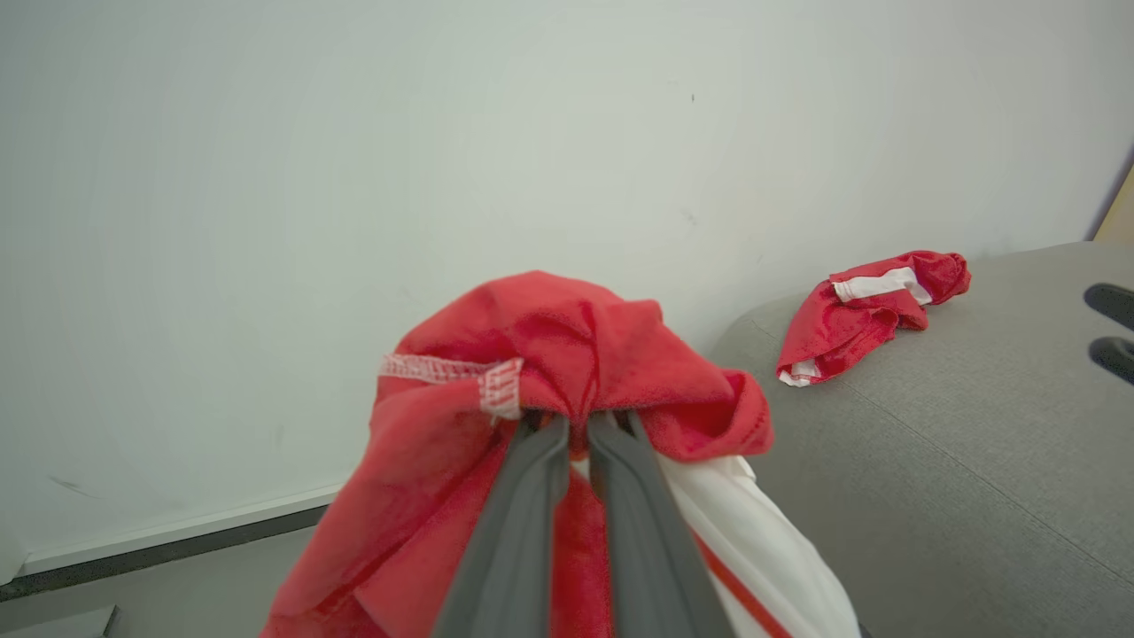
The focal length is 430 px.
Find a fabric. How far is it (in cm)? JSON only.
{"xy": [864, 304], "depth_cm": 51.3}
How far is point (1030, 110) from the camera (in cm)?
84.1
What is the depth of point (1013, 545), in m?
0.338
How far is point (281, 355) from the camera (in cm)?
55.6
